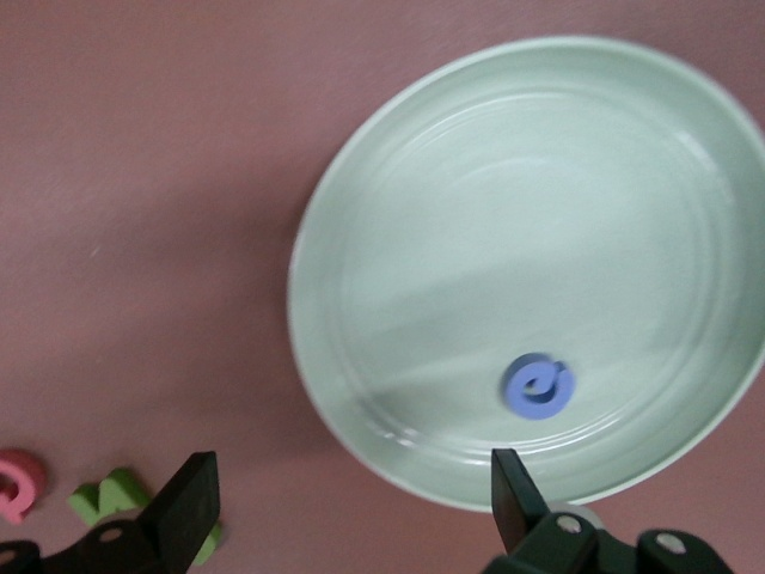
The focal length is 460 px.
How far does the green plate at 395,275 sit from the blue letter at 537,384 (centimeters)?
around 8.3cm
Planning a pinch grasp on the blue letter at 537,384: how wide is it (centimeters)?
around 3.2cm
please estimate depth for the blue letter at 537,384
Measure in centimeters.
around 21.2cm
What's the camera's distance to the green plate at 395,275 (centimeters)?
around 19.9cm
